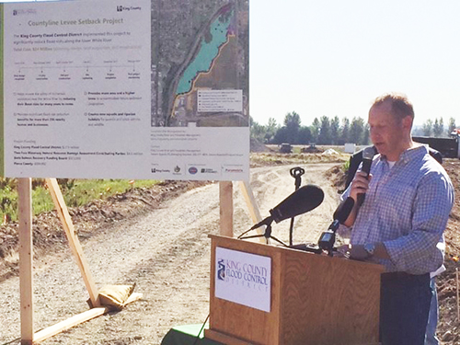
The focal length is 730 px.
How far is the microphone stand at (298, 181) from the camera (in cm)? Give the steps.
Edge pixels: (293, 167), (292, 244)
Actual size ≈ 35.0 cm
Size in the image = √((293 - 292)² + (244 - 167)²) = 77 px
Depth = focal length · actual size / size in the image = 730 · 35.0 / 77 = 331.8 cm
